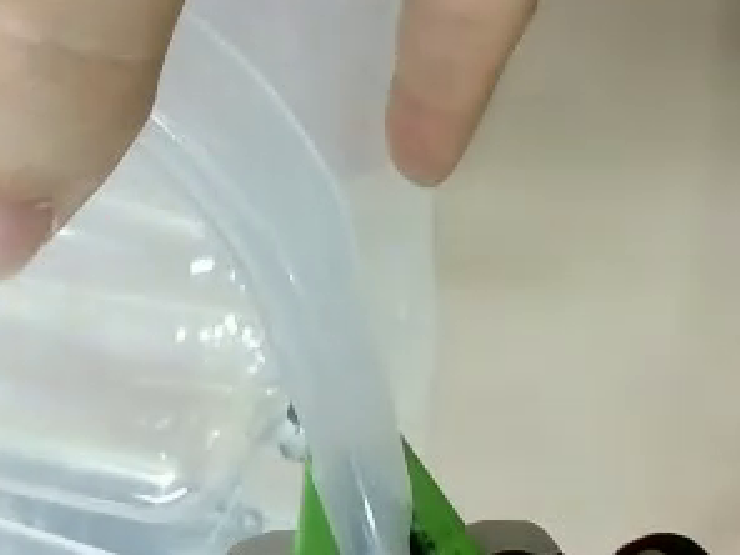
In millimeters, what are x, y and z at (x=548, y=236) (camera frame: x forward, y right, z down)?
(295, 59, -13)

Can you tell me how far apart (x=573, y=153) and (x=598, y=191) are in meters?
0.02

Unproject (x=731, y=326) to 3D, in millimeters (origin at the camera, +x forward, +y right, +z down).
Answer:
(302, 127, 17)

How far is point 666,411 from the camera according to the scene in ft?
1.13

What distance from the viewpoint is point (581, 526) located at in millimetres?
419

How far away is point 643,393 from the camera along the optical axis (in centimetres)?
33.9

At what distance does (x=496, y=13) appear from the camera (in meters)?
0.14

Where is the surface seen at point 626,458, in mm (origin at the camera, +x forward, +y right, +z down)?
(373, 109, 77)

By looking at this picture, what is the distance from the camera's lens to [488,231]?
11.83 inches

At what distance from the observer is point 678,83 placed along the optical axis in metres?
0.24

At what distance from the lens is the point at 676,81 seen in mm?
241

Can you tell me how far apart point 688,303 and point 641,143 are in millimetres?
70

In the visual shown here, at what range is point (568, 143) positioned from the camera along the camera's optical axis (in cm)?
26.6

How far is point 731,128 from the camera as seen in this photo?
247 millimetres
